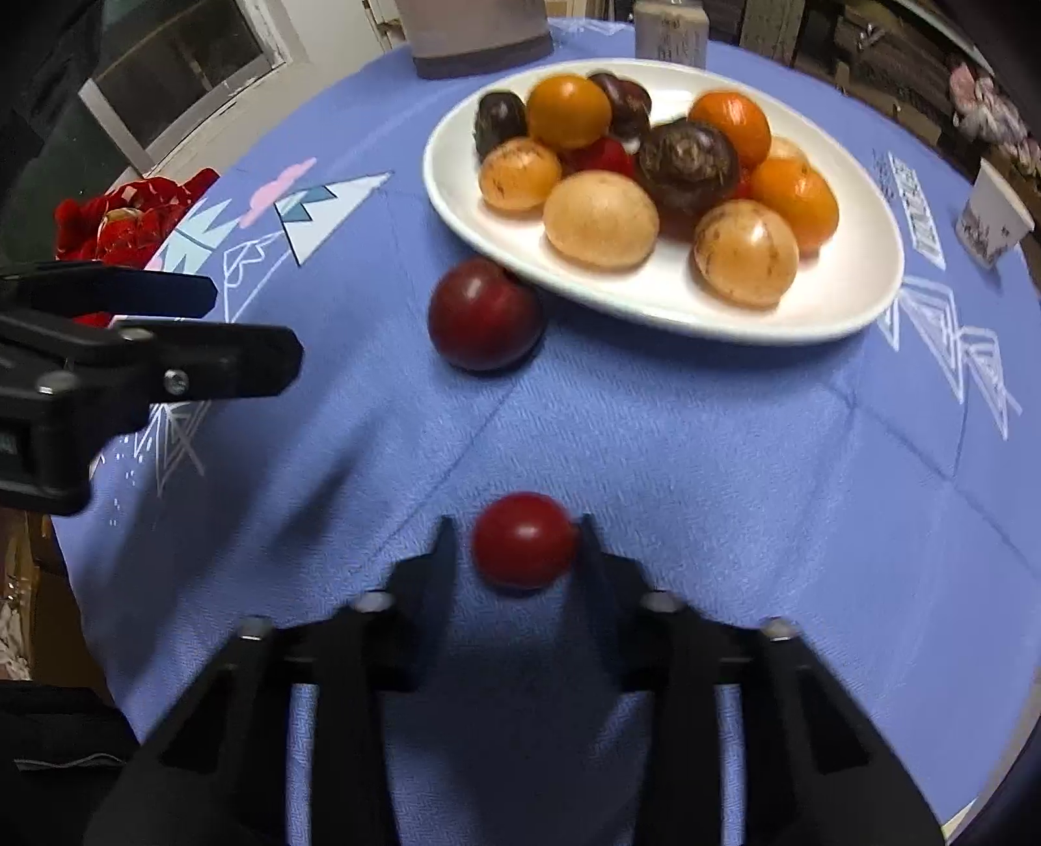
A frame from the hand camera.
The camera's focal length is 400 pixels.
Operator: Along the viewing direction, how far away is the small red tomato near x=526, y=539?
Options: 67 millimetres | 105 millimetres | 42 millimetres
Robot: 105 millimetres
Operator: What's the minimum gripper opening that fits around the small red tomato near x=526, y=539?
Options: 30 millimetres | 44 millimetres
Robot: 30 millimetres
